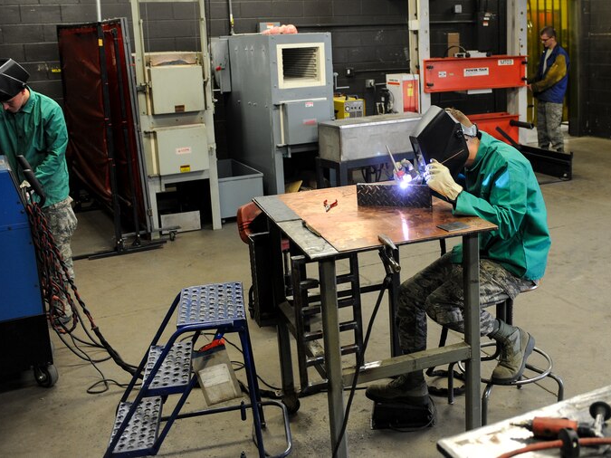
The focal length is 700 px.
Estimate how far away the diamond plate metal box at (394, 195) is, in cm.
304.9
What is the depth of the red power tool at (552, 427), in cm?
153.8
